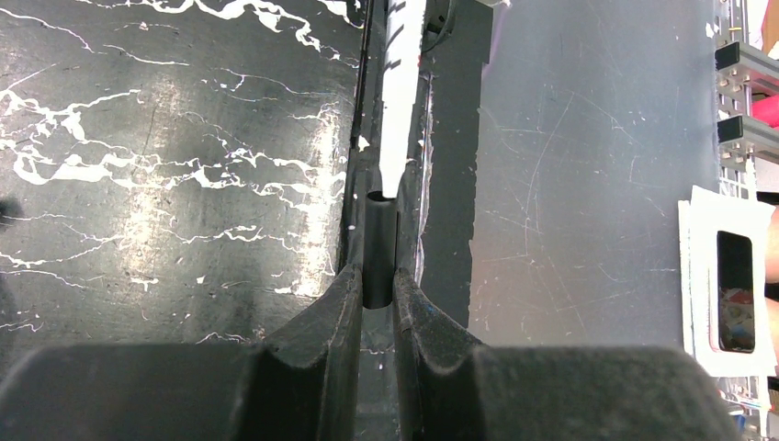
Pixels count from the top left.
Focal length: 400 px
object width the black cap at column 379, row 243 (millimeters): 11
the black cap at column 379, row 243 depth (from camera) (millimeters): 133
